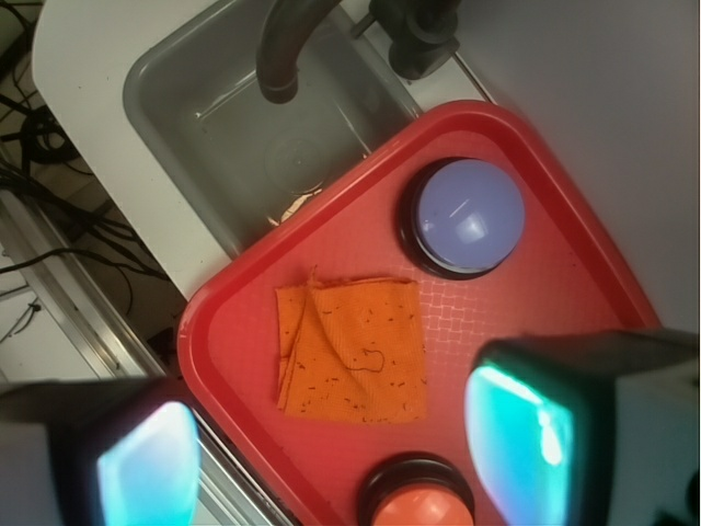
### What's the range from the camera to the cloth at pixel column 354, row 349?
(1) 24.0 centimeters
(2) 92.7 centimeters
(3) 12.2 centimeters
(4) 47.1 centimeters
(1) 24.0 centimeters

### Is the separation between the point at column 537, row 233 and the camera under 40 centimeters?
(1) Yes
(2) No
(1) Yes

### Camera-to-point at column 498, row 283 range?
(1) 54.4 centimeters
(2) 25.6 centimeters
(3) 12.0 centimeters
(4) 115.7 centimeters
(2) 25.6 centimeters

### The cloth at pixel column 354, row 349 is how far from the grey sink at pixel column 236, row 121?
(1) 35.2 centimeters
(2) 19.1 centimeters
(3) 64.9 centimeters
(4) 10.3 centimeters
(2) 19.1 centimeters

